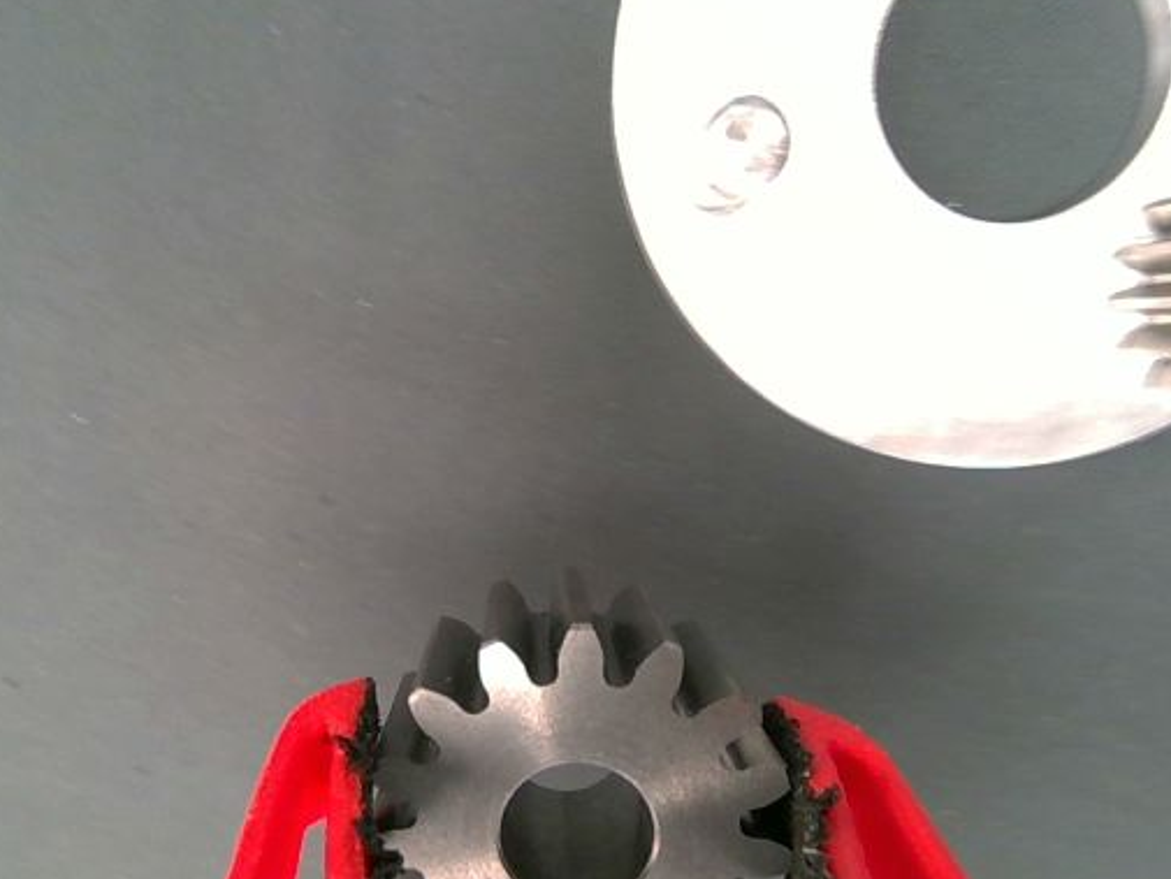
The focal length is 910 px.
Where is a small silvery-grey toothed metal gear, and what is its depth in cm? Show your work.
Location: (576, 764)
Edge pixels: (378, 773), (759, 808)
Span in the image = sqrt((759 - 378)^2 + (808 - 773)^2) = 383 px
Real span: about 3.6 cm
Depth = focal length * real span / span in the image = 910 * 3.6 / 383 = 8.6 cm
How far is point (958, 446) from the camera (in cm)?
16.3
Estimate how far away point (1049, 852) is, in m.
0.183
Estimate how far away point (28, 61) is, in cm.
16.4
